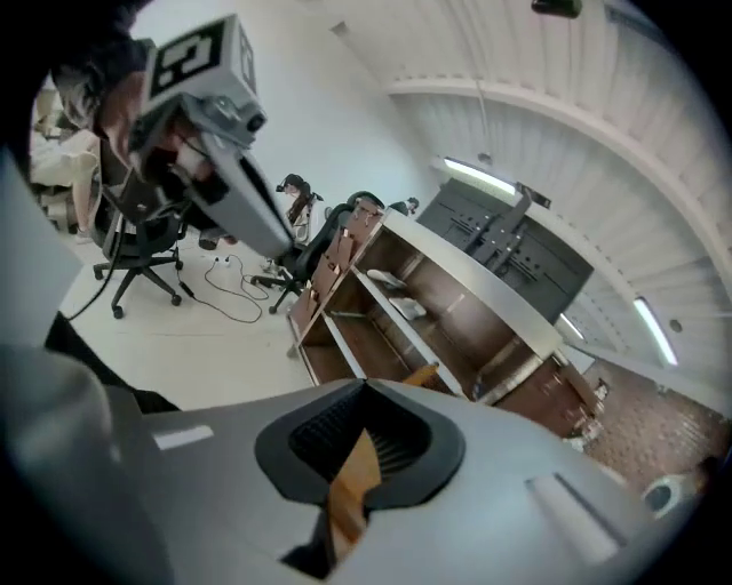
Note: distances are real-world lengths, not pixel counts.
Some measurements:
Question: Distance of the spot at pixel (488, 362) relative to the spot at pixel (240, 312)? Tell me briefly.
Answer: Around 161.5 centimeters.

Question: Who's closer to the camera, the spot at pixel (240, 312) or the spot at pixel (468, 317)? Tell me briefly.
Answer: The spot at pixel (468, 317) is in front.

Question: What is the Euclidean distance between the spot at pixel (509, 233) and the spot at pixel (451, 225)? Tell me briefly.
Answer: My estimate is 39.8 centimeters.

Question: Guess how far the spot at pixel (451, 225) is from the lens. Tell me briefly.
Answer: Close to 110.0 centimeters.

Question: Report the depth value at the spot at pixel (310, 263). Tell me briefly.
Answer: 110.0 centimeters or so.

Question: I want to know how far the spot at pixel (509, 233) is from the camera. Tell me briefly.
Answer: Roughly 80.6 centimeters from the viewpoint.

